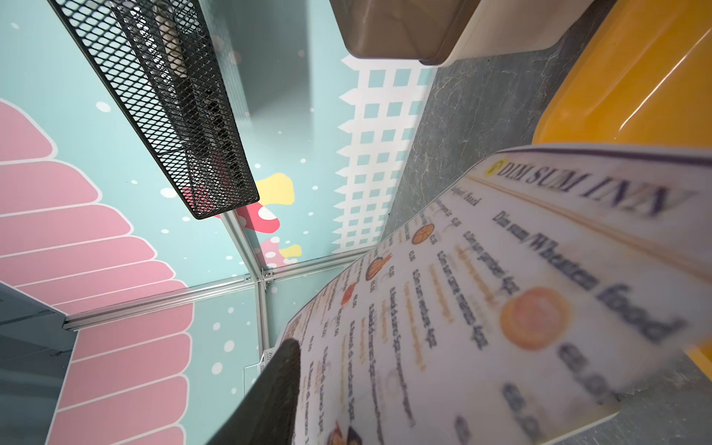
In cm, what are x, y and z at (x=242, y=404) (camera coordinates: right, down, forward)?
(-2.9, 4.7, 6.6)

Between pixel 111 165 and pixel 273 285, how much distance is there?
0.541 meters

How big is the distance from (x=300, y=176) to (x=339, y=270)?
43.0 cm

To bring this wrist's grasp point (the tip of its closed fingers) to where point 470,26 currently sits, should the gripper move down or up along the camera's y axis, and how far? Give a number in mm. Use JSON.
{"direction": "up", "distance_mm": 186}

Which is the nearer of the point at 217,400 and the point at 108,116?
the point at 108,116

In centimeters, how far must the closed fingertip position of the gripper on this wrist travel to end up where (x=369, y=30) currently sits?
20.0

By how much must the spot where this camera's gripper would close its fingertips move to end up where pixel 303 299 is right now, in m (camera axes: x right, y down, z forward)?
(-0.158, 0.210, 0.745)

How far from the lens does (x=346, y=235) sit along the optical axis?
33.01 inches

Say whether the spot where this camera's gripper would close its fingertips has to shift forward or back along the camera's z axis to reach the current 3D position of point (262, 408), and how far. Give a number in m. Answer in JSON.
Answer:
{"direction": "back", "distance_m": 0.030}

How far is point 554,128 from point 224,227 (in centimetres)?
65.6

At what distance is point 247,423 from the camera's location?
61 millimetres

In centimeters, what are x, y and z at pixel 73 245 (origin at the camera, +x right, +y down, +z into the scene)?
(-59.9, 6.1, 53.8)

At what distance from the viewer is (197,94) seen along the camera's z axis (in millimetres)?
238

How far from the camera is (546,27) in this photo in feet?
0.727

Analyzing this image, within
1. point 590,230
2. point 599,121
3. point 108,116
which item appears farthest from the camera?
point 108,116

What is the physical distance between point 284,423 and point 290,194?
570mm

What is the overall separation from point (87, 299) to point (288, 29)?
845 mm

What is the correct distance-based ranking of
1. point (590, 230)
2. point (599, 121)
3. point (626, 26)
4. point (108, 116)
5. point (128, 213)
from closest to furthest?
1. point (590, 230)
2. point (626, 26)
3. point (599, 121)
4. point (108, 116)
5. point (128, 213)

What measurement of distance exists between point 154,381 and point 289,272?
43.7 cm

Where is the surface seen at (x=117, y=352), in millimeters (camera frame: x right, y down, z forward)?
(-647, 354, 691)

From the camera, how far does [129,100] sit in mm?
213

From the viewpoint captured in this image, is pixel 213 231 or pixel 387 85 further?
pixel 213 231

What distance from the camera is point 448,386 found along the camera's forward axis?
6.4cm

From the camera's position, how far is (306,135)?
51.0cm

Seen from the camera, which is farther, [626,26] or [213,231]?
[213,231]

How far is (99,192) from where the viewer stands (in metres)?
0.466

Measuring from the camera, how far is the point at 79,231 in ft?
1.699
